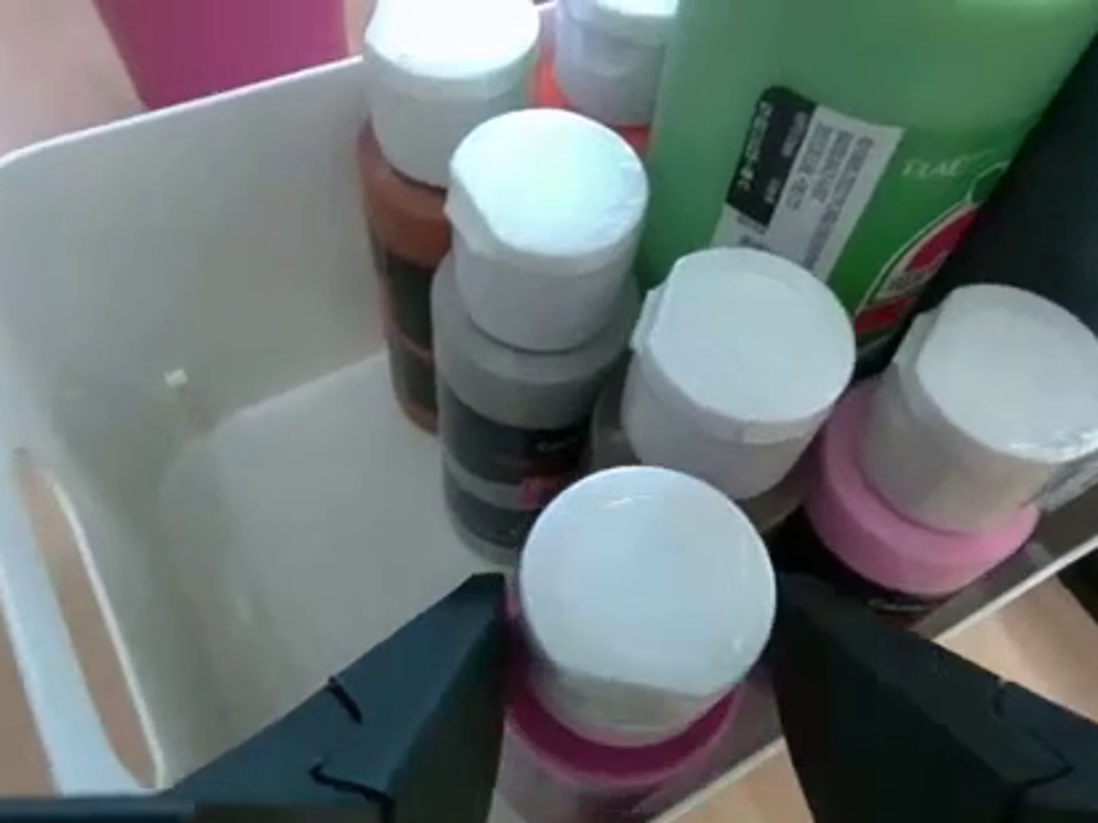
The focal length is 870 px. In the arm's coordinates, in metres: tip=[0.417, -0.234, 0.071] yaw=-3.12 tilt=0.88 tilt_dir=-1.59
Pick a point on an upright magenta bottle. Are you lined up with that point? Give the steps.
Upright magenta bottle: at (638, 600)
Where the gripper would land if lowered straight down: (657, 619)
Error right in the picture ~ -0.005 m
Error up in the picture ~ -0.006 m, ignoring height (the point only appears above the landing spot because of the viewpoint)
Picture right, in the arm's axes = (cos(yaw), sin(yaw)) = (cos(-3.12), sin(-3.12)) = (-1.000, -0.022)
Picture up, in the arm's axes = (-sin(yaw), cos(yaw)) = (0.022, -1.000)
Move = error right * picture right + error up * picture up = -0.005 * (-1.000, -0.022) + (-0.006) * (0.022, -1.000) = (0.005, 0.006) m
New position = tip + move = (0.417, -0.234) + (0.005, 0.006) = (0.422, -0.228) m
Length of the move = sqrt(0.005**2 + 0.006**2) = 0.008 m
Lined up (within 0.02 m)? 0.008 < 0.02, so yes
